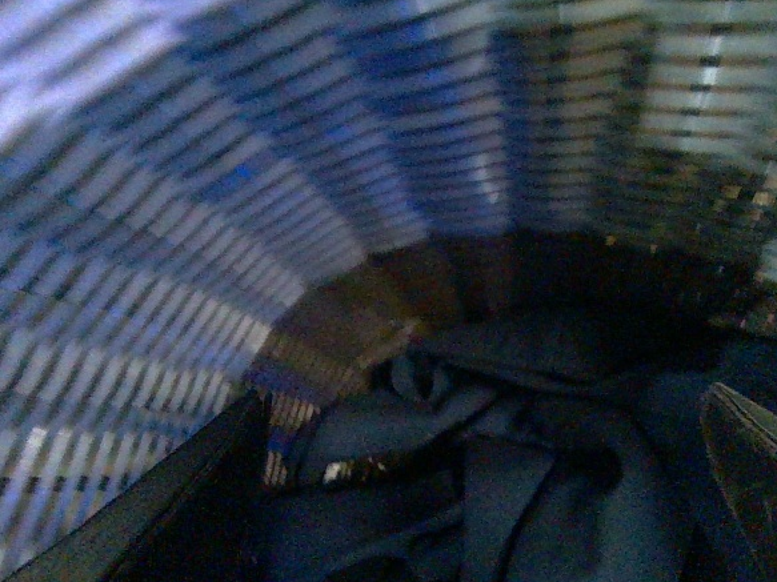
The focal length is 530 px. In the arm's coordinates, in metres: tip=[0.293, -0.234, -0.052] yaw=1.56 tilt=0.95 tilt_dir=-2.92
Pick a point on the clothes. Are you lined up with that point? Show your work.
Clothes: pixel (507, 489)
Going straight down, the gripper lands at: (548, 459)
Gap right in the picture ≈ -0.019 m
Gap up in the picture ≈ -0.013 m
Picture right, in the arm's axes = (cos(yaw), sin(yaw)) = (cos(1.56), sin(1.56)) = (0.011, 1.000)
Picture up, in the arm's axes = (-sin(yaw), cos(yaw)) = (-1.000, 0.011)
Move = gap right × picture right + gap up × picture up = -0.019 × (0.011, 1.000) + (-0.013) × (-1.000, 0.011) = (0.013, -0.019) m
Goal = tip + move = (0.293, -0.234) + (0.013, -0.019) = (0.306, -0.253) m
Distance to move = √(0.013² + (-0.019)²) = 0.023 m
Lined up (within 0.02 m)? 0.023 ≥ 0.02, so no
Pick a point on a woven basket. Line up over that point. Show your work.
Woven basket: pixel (268, 155)
Going straight down, the gripper lands at: (548, 459)
Gap right in the picture ≈ -0.075 m
Gap up in the picture ≈ 0.090 m
Picture right, in the arm's axes = (cos(yaw), sin(yaw)) = (cos(1.56), sin(1.56)) = (0.011, 1.000)
Picture up, in the arm's axes = (-sin(yaw), cos(yaw)) = (-1.000, 0.011)
Move = gap right × picture right + gap up × picture up = -0.075 × (0.011, 1.000) + 0.090 × (-1.000, 0.011) = (-0.091, -0.074) m
Goal = tip + move = (0.293, -0.234) + (-0.091, -0.074) = (0.202, -0.308) m
Distance to move = √((-0.091)² + (-0.074)²) = 0.117 m
Lined up to begin with (within 0.02 m)? 0.117 ≥ 0.02, so no
